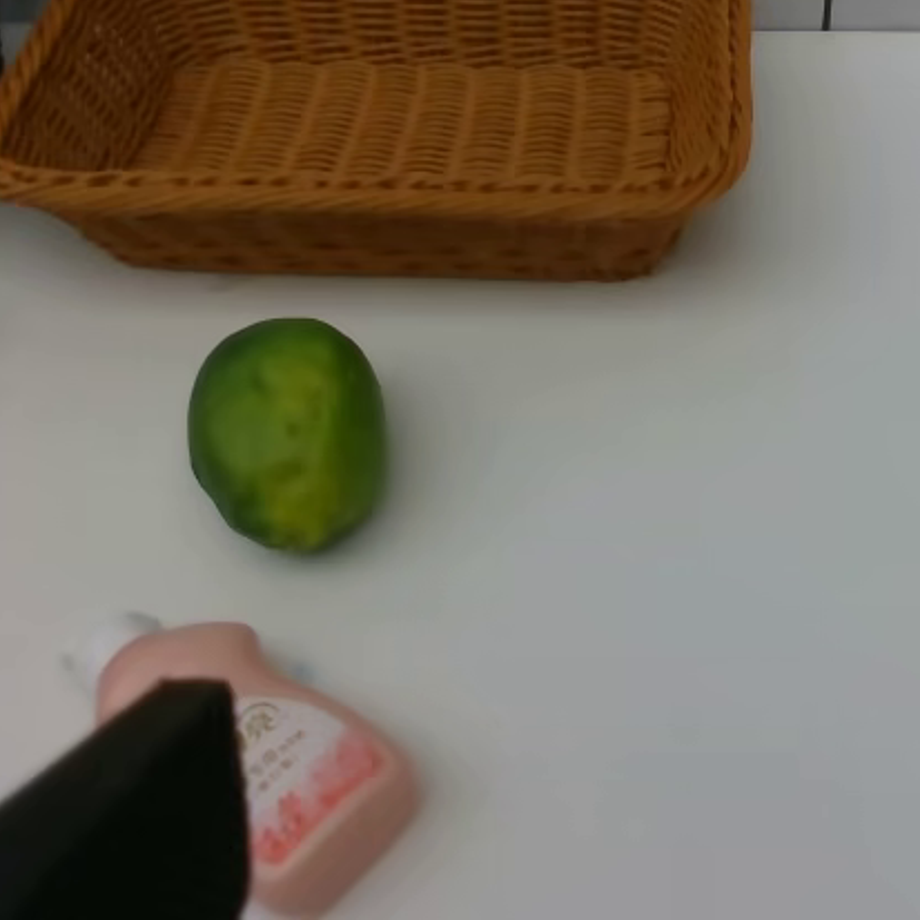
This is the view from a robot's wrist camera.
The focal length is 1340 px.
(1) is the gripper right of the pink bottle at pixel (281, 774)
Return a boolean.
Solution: true
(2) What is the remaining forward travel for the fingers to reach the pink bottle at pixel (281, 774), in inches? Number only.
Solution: 7.2
